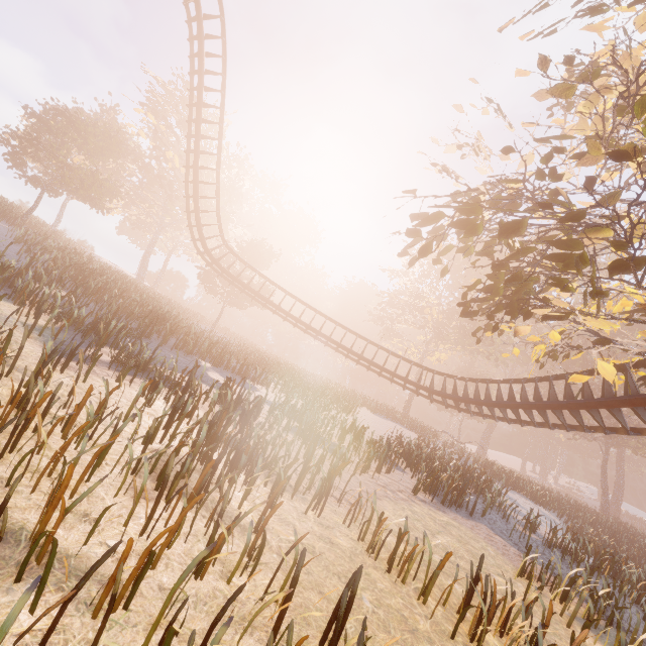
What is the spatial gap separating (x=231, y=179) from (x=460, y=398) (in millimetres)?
37568

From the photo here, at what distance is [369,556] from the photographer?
654 centimetres

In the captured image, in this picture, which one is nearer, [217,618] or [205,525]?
[217,618]

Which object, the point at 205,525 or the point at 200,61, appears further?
the point at 200,61

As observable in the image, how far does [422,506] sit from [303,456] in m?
4.64

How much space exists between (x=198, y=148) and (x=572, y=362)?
158 ft

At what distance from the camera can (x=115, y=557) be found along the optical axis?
12.9ft

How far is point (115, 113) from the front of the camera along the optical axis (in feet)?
142

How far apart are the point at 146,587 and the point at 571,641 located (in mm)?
7355

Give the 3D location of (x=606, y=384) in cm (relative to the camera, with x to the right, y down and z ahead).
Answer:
(966, 208, 1102)

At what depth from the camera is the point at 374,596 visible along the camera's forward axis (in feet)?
18.1

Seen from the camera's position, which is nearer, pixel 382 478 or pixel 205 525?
pixel 205 525

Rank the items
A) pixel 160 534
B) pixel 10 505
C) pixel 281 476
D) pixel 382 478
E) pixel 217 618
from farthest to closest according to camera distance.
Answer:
pixel 382 478, pixel 281 476, pixel 10 505, pixel 160 534, pixel 217 618

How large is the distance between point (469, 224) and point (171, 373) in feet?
33.4

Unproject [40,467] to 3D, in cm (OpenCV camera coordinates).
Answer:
(-413, 212, 473)

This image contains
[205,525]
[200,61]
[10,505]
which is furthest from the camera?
[200,61]

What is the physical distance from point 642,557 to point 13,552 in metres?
37.3

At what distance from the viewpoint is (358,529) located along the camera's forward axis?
7520mm

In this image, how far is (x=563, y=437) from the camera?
66.2 m

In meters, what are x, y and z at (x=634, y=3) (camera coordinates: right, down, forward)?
(7.52, -7.72, 7.80)

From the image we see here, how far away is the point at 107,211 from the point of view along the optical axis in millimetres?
32875

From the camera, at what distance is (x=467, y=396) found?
1966 centimetres

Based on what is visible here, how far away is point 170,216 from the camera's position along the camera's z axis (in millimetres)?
40438
